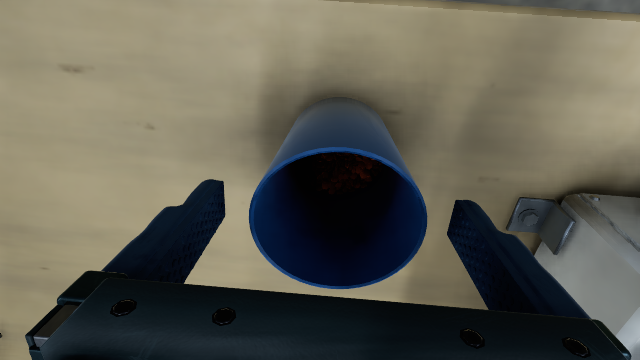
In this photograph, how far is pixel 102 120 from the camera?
21.3 centimetres

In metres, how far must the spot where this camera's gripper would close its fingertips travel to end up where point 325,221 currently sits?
0.03

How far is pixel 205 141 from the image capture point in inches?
8.53

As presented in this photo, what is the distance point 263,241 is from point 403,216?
0.221 ft

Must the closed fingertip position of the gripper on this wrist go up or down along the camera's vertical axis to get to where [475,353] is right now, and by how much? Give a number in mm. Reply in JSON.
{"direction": "down", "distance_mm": 20}

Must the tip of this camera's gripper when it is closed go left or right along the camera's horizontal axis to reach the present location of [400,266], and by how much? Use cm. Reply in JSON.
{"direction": "right", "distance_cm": 2.7}

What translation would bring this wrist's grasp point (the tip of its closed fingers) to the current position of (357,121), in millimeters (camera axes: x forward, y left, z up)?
(-10, -9, 41)

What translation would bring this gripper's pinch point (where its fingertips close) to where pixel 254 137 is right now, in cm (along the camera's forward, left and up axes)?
(5.0, 5.1, 4.1)

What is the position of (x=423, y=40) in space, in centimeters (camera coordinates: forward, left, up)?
(17.8, -5.6, 7.5)

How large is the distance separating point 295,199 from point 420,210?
0.264ft

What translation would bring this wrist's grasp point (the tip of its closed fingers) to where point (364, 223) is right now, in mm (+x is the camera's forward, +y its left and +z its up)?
(23, -17, -11)

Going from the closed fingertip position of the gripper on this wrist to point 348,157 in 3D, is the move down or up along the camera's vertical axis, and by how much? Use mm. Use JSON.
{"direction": "up", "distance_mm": 27}

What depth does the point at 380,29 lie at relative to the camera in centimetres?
17.7

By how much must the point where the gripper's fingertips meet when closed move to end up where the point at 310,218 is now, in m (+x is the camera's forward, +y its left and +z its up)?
(0.027, 0.014, -0.008)

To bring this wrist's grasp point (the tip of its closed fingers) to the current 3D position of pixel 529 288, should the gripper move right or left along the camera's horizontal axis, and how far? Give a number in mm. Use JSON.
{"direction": "right", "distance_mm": 56}

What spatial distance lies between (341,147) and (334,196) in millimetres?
96

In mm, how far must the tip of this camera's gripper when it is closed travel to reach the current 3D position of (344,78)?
77

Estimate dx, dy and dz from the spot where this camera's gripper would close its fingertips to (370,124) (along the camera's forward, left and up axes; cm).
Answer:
(-0.7, -1.5, 4.0)

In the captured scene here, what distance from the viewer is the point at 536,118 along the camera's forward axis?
196mm

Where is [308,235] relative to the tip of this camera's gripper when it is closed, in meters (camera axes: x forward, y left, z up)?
(0.016, 0.015, -0.016)
